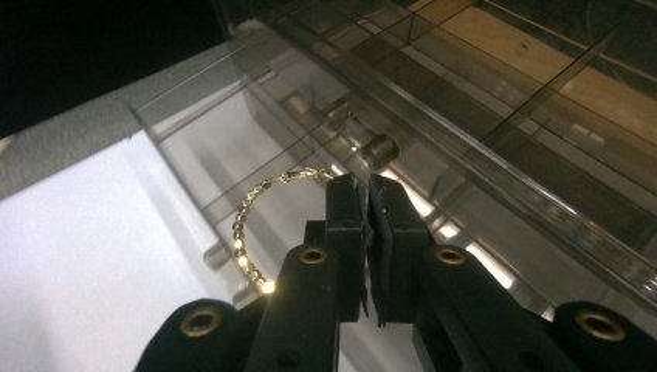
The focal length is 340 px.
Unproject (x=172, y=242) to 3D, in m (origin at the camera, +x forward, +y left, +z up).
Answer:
(0.207, 0.096, -0.035)

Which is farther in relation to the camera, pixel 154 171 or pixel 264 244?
pixel 154 171

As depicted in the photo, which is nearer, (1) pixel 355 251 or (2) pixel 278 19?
(1) pixel 355 251

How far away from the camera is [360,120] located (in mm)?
127

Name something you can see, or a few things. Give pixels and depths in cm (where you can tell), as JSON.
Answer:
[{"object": "gold beaded bracelet", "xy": [256, 225]}, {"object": "box", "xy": [433, 123], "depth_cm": 11.7}]

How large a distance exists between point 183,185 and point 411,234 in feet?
0.623

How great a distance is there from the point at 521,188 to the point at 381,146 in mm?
48

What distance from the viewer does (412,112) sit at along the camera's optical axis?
12.0 cm

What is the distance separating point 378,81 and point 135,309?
0.177 metres

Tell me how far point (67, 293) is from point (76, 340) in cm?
2.9

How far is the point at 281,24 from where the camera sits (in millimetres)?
152

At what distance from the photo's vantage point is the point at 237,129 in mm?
253

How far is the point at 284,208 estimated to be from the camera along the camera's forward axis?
0.708 ft

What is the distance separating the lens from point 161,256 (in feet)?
0.665

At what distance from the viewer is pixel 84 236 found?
0.695 feet

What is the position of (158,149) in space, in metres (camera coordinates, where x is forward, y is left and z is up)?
(0.246, 0.124, 0.026)

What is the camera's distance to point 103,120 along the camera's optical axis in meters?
0.980

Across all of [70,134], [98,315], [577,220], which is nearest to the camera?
[577,220]
